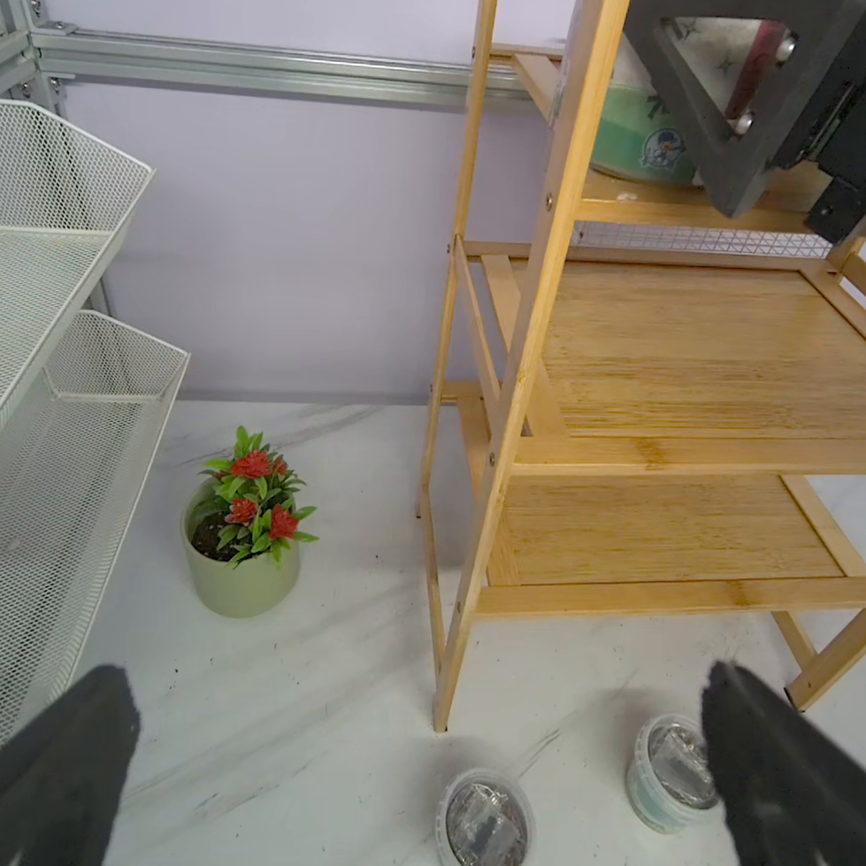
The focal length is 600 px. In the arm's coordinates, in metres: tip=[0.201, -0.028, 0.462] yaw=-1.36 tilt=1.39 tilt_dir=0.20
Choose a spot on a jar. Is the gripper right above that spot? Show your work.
Jar: at (634, 142)
Where the gripper would land: below the picture
Error right in the picture ≈ 0.079 m
Error up in the picture ≈ 0.191 m
Picture right, in the arm's axes = (cos(yaw), sin(yaw)) = (cos(-1.36), sin(-1.36)) = (0.209, -0.978)
Picture up, in the arm's axes = (-sin(yaw), cos(yaw)) = (0.978, 0.209)
Move = error right × picture right + error up × picture up = 0.079 × (0.209, -0.978) + 0.191 × (0.978, 0.209) = (0.203, -0.037) m
Goal = tip + move = (0.201, -0.028) + (0.203, -0.037) = (0.404, -0.065) m
Distance to move = √(0.203² + (-0.037)²) = 0.206 m
Lined up (within 0.02 m)? 0.206 ≥ 0.02, so no
